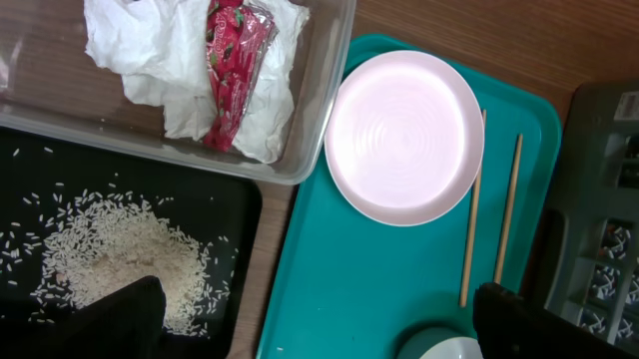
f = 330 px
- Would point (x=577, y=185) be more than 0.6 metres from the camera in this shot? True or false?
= false
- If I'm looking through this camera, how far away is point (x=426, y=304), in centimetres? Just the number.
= 39.1
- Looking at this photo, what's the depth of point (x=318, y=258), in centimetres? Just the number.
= 35.5
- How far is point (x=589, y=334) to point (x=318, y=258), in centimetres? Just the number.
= 30.1
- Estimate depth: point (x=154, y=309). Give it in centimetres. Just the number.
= 9.0
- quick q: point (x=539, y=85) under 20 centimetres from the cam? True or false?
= false
